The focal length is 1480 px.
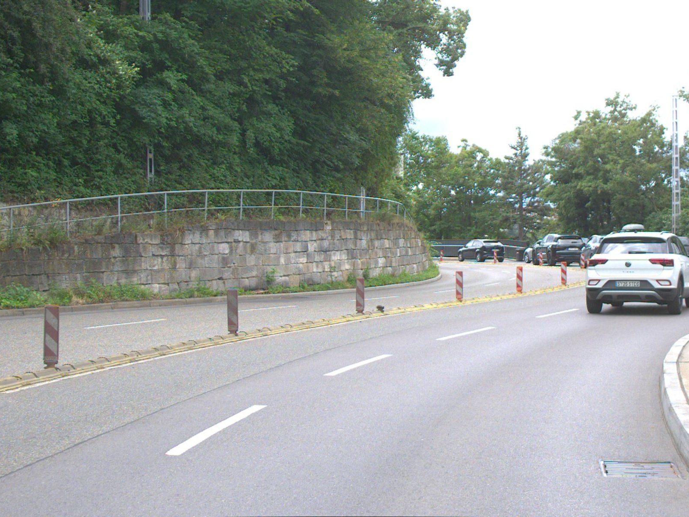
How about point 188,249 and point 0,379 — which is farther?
point 188,249

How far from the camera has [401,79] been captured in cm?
4411

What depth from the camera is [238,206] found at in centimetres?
4045

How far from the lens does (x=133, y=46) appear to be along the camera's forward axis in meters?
35.0

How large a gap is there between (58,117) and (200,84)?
7.62 m

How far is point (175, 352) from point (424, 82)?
35576 millimetres

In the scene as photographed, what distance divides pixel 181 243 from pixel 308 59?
36.1ft

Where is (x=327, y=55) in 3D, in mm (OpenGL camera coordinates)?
(-532, 6219, -45526)

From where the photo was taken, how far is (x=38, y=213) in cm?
3215

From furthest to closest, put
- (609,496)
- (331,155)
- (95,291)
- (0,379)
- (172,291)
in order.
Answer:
(331,155) → (172,291) → (95,291) → (0,379) → (609,496)

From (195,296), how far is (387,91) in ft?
63.3

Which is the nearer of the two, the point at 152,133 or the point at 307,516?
the point at 307,516

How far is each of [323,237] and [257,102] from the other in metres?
4.24

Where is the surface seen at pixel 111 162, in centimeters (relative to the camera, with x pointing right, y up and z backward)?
(-556, 227, -3518)

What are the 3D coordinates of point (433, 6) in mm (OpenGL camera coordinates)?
(3316, 9271, -54645)

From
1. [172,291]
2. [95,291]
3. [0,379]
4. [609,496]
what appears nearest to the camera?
[609,496]

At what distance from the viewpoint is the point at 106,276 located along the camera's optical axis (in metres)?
31.5

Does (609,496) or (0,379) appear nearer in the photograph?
(609,496)

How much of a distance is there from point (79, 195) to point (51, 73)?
307cm

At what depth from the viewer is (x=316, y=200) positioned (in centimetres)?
4593

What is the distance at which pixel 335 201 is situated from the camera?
158 ft

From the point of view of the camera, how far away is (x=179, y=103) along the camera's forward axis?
3730 cm

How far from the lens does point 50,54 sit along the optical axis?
31276 mm
